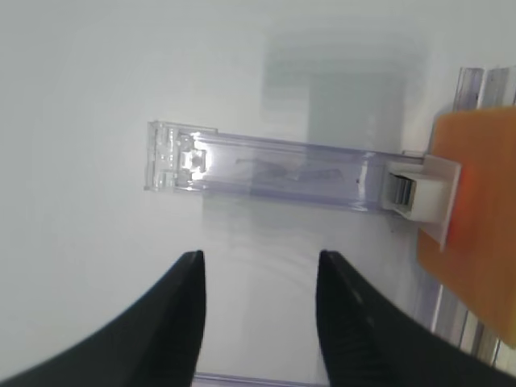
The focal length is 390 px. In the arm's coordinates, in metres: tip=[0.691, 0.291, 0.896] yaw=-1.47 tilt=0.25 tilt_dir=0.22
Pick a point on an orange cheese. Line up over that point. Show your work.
Orange cheese: pixel (476, 210)
Where the gripper would land: (264, 201)
Gap right in the image ≈ 0.085 m
Gap up in the image ≈ 0.008 m, after correcting for the viewing angle (in raw pixels, the point is below the landing spot)
Image right, in the arm's axes = (cos(yaw), sin(yaw)) = (cos(-1.47), sin(-1.47)) = (0.101, -0.995)
Image up, in the arm's axes = (-sin(yaw), cos(yaw)) = (0.995, 0.101)
Move = gap right · image right + gap up · image up = 0.085 · (0.101, -0.995) + 0.008 · (0.995, 0.101) = (0.017, -0.084) m
Goal = tip + move = (0.691, 0.291) + (0.017, -0.084) = (0.708, 0.207) m
Distance to move = √(0.017² + (-0.084)²) = 0.086 m
Already lined up (within 0.02 m)? 0.086 ≥ 0.02, so no
